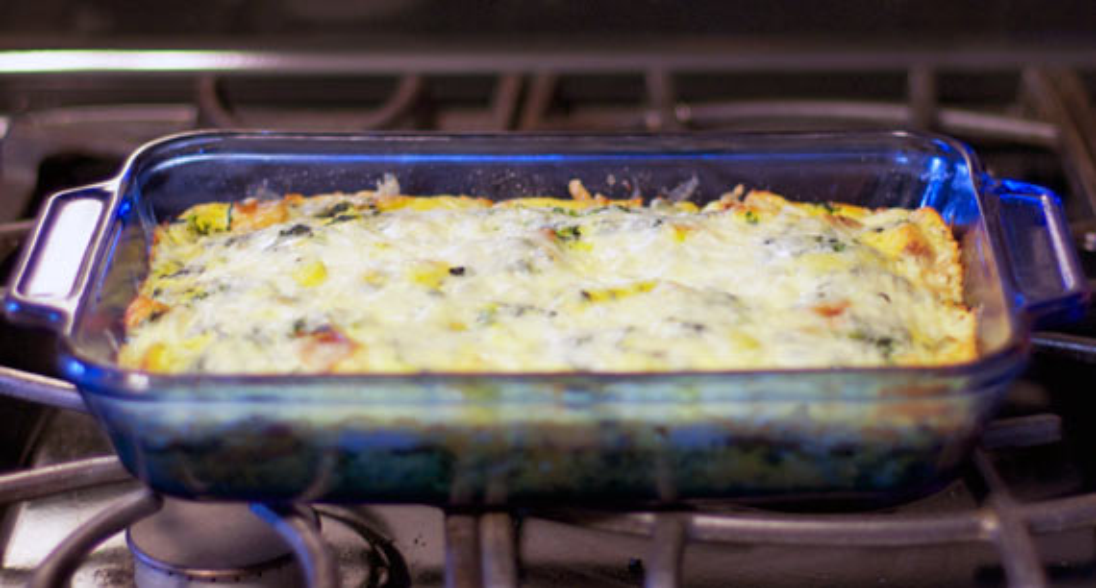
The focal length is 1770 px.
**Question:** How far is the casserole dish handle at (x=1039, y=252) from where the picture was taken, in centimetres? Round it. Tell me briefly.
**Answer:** The casserole dish handle at (x=1039, y=252) lies at roughly 63 centimetres from the camera.

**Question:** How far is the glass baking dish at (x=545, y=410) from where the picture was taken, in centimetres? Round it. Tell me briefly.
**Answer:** The glass baking dish at (x=545, y=410) lies at roughly 57 centimetres from the camera.

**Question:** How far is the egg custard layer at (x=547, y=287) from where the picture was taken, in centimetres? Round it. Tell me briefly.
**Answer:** The egg custard layer at (x=547, y=287) lies at roughly 65 centimetres from the camera.

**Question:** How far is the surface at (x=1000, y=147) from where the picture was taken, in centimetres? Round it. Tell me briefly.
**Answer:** The surface at (x=1000, y=147) lies at roughly 84 centimetres from the camera.

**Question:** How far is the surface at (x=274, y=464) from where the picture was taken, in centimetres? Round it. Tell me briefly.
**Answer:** The surface at (x=274, y=464) lies at roughly 59 centimetres from the camera.

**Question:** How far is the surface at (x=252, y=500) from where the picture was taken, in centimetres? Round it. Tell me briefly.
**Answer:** The surface at (x=252, y=500) lies at roughly 60 centimetres from the camera.

